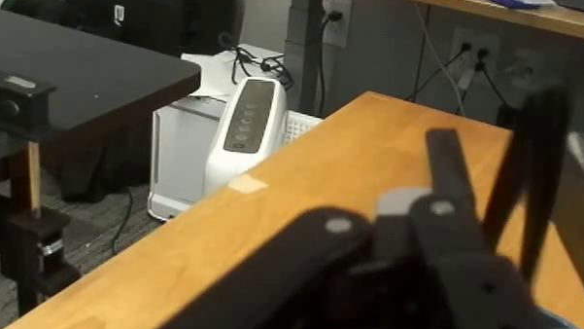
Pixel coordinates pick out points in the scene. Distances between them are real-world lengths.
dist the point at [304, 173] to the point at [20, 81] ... 24.0 centimeters
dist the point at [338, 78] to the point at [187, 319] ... 230.0 centimeters
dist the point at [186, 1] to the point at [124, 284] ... 174.6 centimeters
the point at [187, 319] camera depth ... 10.1 centimeters
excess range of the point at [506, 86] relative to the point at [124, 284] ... 165.2 centimeters
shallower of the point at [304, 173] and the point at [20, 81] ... the point at [20, 81]
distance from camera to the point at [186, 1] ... 207.5 centimeters
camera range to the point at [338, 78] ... 237.3 centimeters
